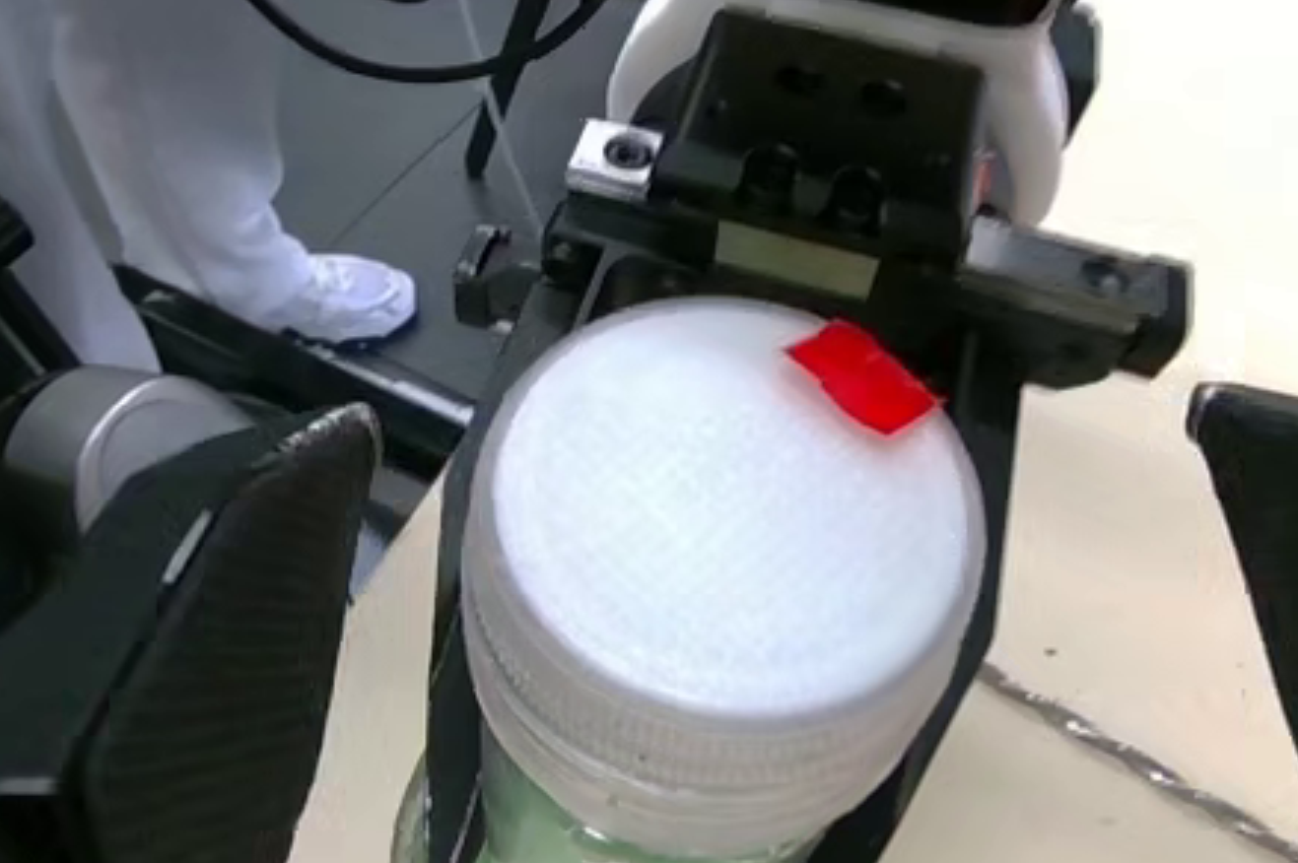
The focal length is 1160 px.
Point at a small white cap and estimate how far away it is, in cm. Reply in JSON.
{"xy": [725, 580], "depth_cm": 8.7}
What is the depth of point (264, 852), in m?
0.075
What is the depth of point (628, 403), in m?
0.095
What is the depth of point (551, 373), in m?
0.097
